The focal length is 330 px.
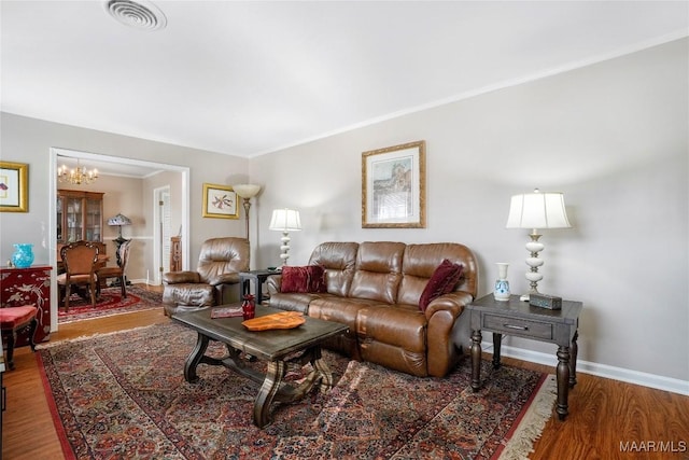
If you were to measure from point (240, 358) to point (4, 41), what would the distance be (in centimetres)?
273

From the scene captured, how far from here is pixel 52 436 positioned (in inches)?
67.4

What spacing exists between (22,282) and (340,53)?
3570 millimetres

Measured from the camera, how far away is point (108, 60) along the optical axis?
247 cm

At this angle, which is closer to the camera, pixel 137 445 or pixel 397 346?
pixel 137 445

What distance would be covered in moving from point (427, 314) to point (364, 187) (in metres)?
1.86

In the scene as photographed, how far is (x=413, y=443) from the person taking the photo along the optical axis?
1637mm

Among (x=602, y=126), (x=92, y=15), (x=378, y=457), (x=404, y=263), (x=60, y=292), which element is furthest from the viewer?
(x=60, y=292)

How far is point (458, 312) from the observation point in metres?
2.30

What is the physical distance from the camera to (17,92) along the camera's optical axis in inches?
117

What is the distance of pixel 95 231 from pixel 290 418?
655cm

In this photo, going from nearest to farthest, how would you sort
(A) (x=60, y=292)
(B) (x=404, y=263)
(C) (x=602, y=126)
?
(C) (x=602, y=126) < (B) (x=404, y=263) < (A) (x=60, y=292)

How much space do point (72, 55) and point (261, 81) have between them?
4.38 ft

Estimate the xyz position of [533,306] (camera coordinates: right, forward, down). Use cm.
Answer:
(124, 216, 50)

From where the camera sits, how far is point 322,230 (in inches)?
170

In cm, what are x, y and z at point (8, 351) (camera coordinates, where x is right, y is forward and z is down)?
(-263, 257, 95)

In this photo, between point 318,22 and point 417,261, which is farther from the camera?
point 417,261

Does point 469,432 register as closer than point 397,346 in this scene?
Yes

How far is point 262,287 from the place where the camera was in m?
4.10

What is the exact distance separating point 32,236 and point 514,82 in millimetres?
4935

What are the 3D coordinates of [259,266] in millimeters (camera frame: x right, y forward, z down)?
(-1320, 5148, 572)

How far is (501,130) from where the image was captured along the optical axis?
289 centimetres

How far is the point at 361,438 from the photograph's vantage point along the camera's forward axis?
5.48ft
